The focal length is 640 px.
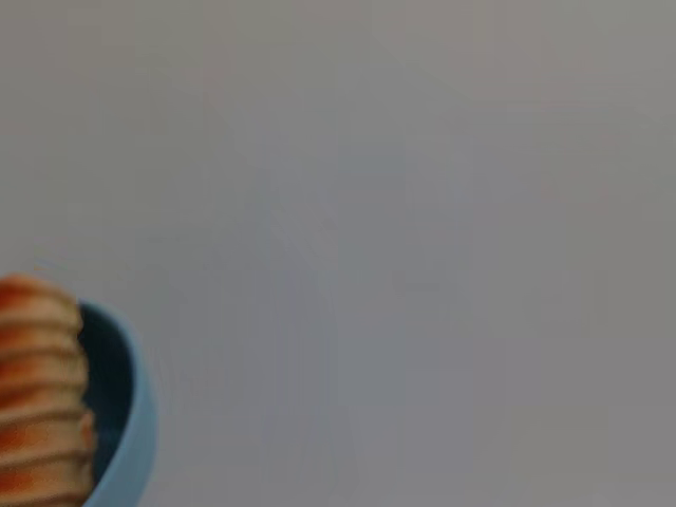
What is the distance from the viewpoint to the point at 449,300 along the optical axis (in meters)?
0.48

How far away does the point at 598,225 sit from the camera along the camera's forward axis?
0.48 metres

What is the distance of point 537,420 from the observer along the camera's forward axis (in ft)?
1.52

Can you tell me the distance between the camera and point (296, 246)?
494 mm

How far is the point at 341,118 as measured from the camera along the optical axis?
1.671ft

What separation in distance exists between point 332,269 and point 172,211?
13.4 cm

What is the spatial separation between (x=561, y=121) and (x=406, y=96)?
0.400 feet

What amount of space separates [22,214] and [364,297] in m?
0.28

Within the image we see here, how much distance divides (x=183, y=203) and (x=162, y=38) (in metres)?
0.14

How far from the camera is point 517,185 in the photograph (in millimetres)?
491

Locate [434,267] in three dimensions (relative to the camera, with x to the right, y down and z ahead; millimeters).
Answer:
(68, 10, 485)

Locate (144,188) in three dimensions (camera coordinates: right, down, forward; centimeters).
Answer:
(-15.9, -5.3, 50.9)

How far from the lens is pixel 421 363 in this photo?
47.4 cm

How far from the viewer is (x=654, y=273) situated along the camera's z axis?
1.550 ft
